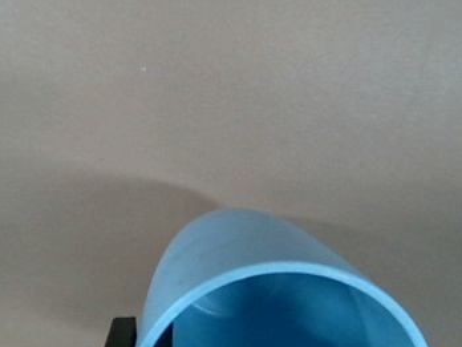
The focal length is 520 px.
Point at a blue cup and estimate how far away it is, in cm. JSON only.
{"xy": [275, 342], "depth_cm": 22.5}
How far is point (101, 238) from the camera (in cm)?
26.0
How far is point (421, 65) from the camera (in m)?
0.246
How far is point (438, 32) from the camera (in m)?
0.244
